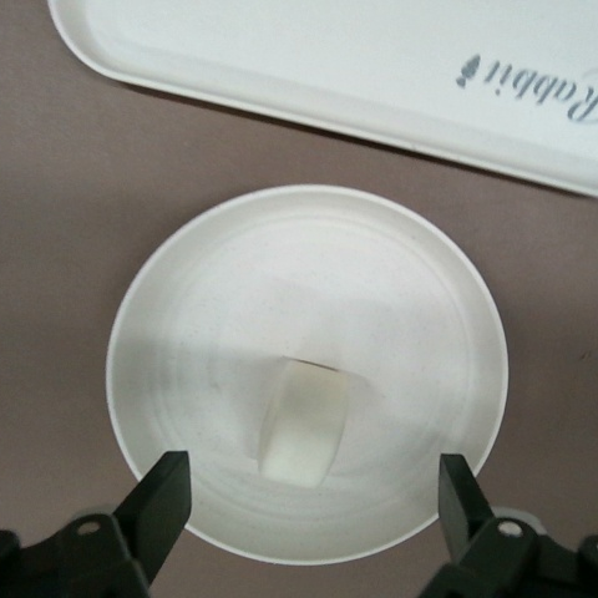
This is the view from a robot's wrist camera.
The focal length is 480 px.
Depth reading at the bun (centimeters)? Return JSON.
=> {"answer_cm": 22.7}
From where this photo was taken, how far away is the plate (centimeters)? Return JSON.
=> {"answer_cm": 24.5}
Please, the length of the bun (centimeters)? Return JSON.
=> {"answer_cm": 6.1}
